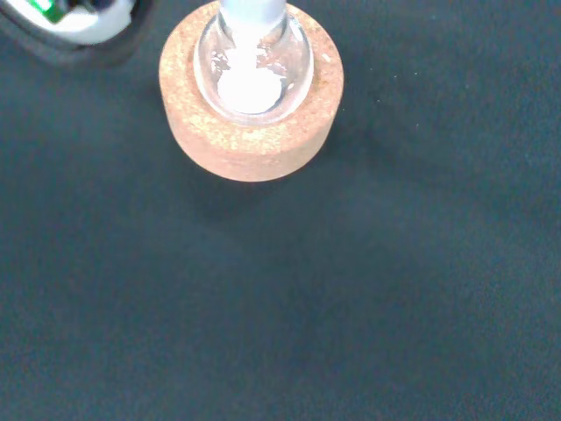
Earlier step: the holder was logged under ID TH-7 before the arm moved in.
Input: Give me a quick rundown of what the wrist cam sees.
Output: A clear, round glass vessel sits in a round cork ring near the top of the view, with something pale at its upper edge. A blurry white object with a bit of green is cut off at the top left corner. The rest of the view is an empty dark surface.
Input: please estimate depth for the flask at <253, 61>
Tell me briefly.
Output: Around 0.207m.
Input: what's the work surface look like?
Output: It's a plain, dark, matte surface.
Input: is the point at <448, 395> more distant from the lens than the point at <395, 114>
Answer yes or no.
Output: no
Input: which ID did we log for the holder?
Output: It was TH-7
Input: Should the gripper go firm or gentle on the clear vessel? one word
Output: Gentle
